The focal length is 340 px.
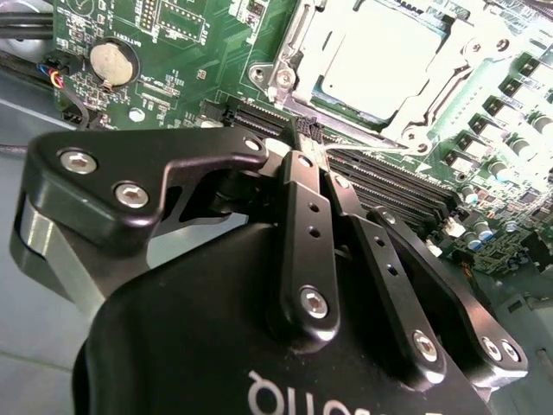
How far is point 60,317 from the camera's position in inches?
4.38

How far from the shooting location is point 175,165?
9.0 centimetres

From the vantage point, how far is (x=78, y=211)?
70 mm

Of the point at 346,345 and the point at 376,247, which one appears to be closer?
the point at 346,345

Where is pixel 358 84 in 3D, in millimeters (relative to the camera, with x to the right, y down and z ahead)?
(38, -56, 157)

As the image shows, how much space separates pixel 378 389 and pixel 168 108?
0.161 metres

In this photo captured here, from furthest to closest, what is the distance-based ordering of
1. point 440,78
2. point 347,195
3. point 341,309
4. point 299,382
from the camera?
1. point 440,78
2. point 347,195
3. point 341,309
4. point 299,382

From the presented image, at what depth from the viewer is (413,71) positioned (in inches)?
5.98

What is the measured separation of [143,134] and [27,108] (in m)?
0.132

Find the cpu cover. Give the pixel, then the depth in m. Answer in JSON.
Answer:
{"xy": [289, 60], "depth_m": 0.155}

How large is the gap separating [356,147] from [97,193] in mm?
142

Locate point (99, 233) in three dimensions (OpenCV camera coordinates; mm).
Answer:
(-36, 6, 71)

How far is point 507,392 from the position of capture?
0.552ft

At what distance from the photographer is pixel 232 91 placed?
17.1 centimetres

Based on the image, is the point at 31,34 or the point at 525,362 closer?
the point at 525,362

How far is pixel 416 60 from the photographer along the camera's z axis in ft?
0.488

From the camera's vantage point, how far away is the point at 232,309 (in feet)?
0.224

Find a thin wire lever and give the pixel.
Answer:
(370, 148)

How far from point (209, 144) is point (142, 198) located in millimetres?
35
